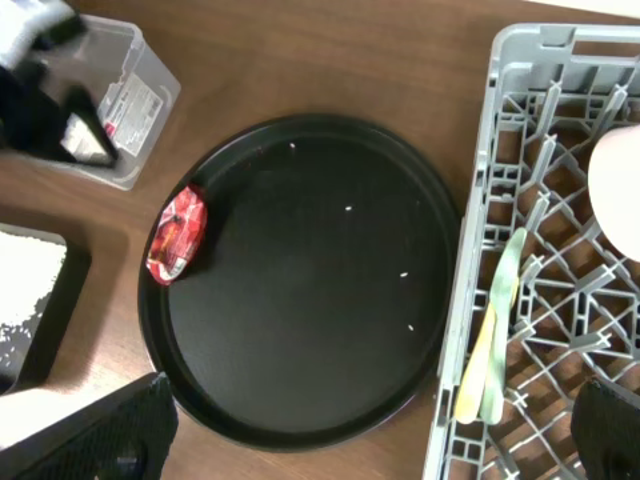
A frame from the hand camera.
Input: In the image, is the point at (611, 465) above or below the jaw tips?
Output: below
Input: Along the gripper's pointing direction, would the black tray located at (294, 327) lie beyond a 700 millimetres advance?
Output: no
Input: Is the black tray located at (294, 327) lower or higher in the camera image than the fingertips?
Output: higher
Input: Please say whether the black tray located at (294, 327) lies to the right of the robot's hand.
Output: no
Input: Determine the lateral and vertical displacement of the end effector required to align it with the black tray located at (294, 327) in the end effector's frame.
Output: 88 millimetres to the left, then 204 millimetres down
